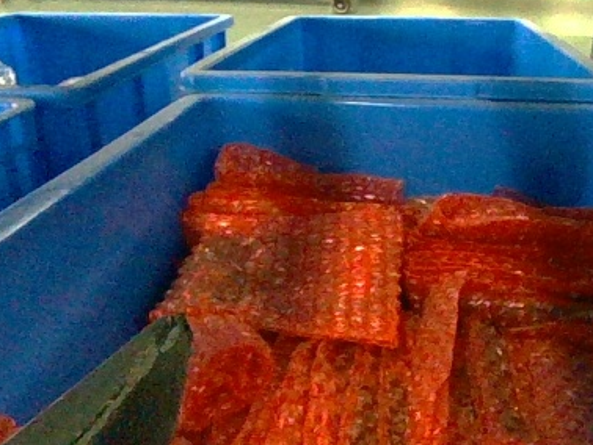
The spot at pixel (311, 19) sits 88.7 cm from the camera.
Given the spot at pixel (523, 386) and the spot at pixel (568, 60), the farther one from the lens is the spot at pixel (568, 60).
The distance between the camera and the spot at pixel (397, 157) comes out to 48.8 cm.
